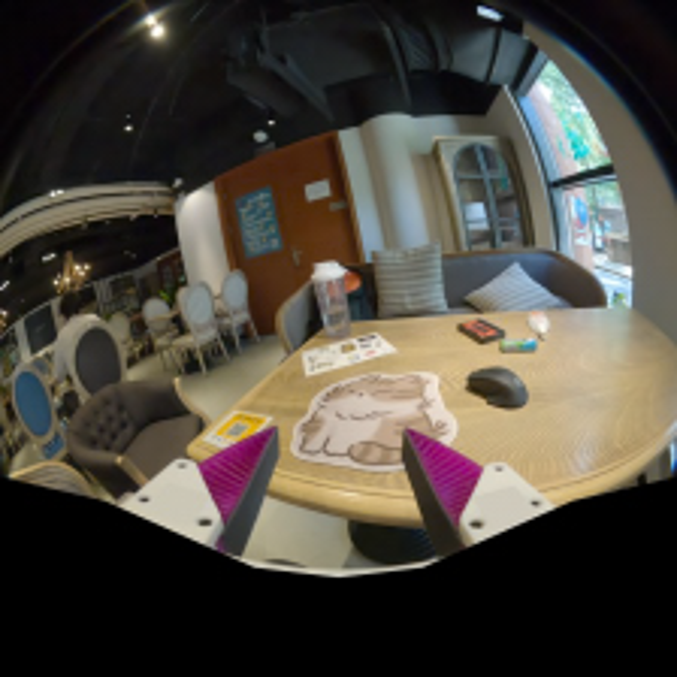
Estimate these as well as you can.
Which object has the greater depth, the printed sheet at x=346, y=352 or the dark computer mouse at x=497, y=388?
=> printed sheet
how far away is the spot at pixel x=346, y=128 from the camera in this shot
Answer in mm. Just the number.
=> 2314
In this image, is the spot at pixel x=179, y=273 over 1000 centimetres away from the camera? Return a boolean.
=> False
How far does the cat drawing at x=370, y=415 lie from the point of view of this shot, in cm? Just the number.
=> 40.2
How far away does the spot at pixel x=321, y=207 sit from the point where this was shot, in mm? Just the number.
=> 2936
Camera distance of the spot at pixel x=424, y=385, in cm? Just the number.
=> 44.8
